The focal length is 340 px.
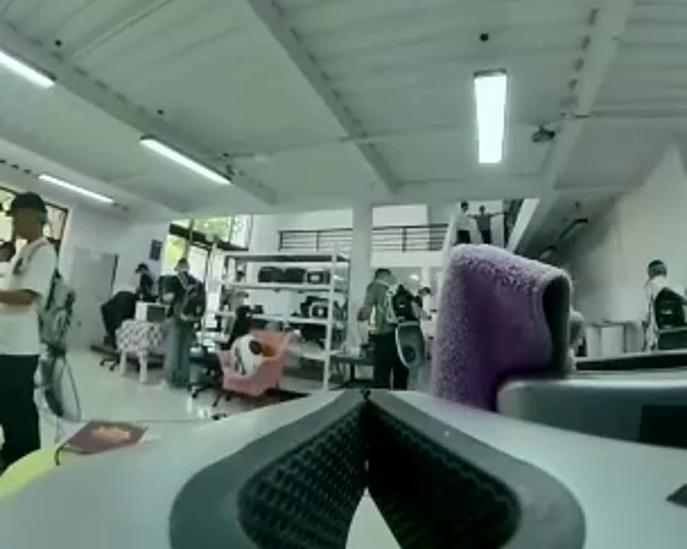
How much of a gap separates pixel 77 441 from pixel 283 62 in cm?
242.3

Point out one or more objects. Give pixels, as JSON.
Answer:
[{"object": "cloth", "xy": [498, 324]}]

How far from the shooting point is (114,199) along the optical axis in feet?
15.95

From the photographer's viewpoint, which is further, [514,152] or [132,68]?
[514,152]

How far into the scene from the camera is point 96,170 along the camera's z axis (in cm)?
425.6

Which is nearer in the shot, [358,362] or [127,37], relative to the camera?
[127,37]

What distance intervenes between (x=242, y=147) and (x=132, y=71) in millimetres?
1592

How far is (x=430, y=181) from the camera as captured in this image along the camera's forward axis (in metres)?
4.48

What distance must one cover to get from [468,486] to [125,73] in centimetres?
360.8

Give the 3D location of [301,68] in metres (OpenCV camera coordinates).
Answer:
(-0.325, -1.514, 2.241)

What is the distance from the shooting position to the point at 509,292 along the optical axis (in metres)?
0.13

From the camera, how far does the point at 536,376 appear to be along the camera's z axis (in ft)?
0.39

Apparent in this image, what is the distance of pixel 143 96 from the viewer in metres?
2.80

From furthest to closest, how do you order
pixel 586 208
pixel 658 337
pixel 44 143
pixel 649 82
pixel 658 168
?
pixel 586 208 → pixel 44 143 → pixel 658 168 → pixel 658 337 → pixel 649 82

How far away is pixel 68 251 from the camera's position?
4.89 metres

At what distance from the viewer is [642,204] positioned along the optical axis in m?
3.46

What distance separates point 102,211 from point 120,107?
3.10 m

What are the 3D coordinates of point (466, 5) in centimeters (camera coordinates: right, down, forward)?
(79.0, -171.0, 170.3)
